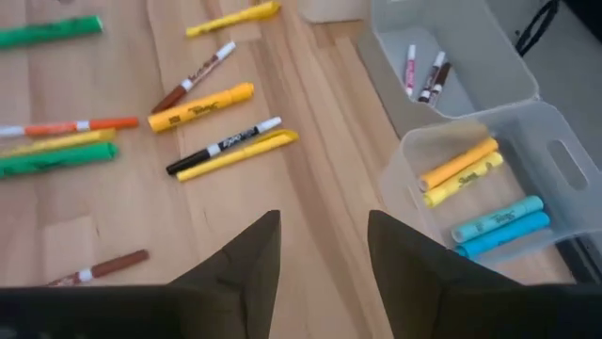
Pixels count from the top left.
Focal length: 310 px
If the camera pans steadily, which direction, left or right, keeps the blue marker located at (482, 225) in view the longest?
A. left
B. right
B
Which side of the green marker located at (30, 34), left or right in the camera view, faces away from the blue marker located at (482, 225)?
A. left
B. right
A
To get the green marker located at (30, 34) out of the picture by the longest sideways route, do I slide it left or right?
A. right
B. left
A
